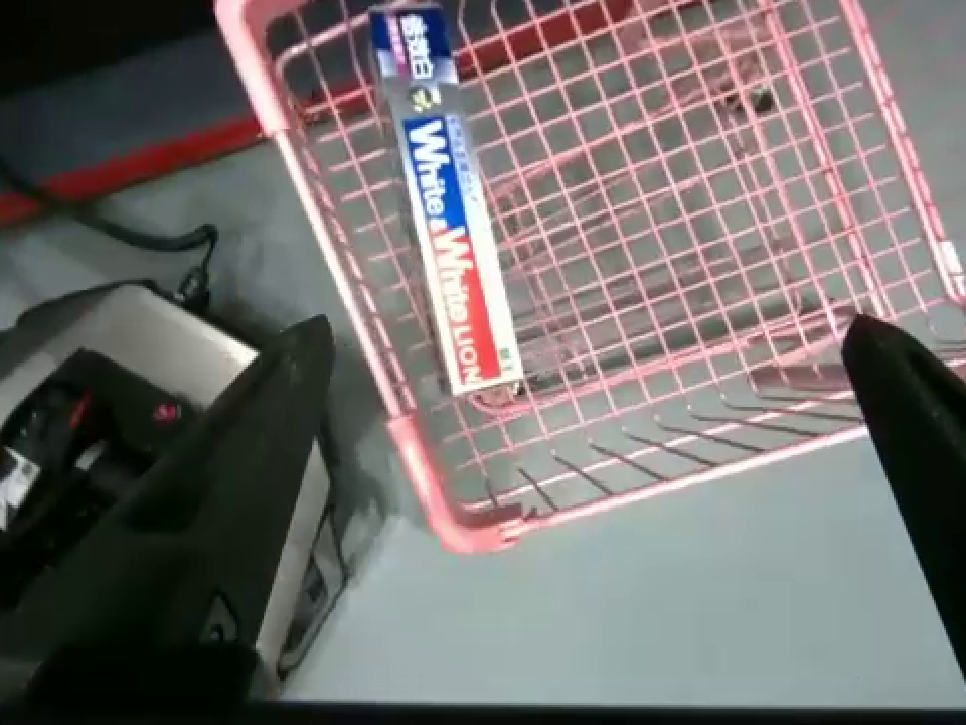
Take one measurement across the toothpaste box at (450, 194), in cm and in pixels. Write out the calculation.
Real span ≈ 4.7 cm
Edges: (409, 204), (481, 188)
Span in the image = √((481 − 409)² + (204 − 188)²) = 74 px
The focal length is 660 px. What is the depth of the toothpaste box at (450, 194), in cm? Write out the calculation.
Depth = focal length × real span / span in the image = 660 × 4.7 / 74 = 41.9 cm
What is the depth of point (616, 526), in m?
1.055
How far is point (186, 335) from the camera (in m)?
0.811
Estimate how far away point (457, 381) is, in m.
0.401
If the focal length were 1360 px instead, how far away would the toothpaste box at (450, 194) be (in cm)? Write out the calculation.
Depth = focal length × real span / span in the image = 1360 × 4.7 / 74 = 86.4 cm
